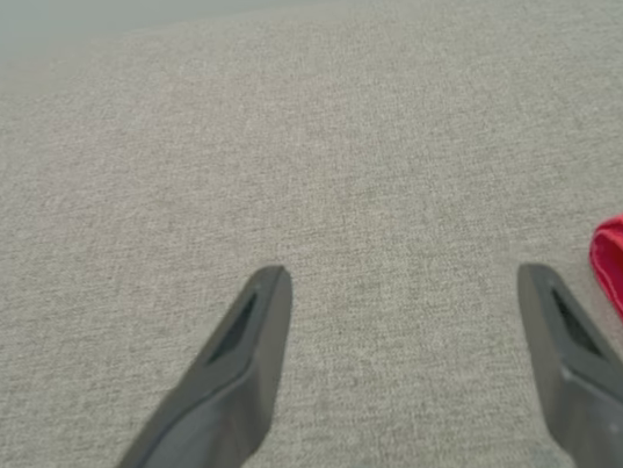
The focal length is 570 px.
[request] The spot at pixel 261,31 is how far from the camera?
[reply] Roughly 14.3 inches.
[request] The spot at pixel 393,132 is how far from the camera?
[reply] Roughly 9.3 inches.
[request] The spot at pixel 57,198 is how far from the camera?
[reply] Roughly 10.2 inches.
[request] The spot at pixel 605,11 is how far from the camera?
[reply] Roughly 11.2 inches.
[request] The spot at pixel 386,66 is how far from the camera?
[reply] Roughly 11.1 inches.
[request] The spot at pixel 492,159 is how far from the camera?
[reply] Roughly 8.2 inches.
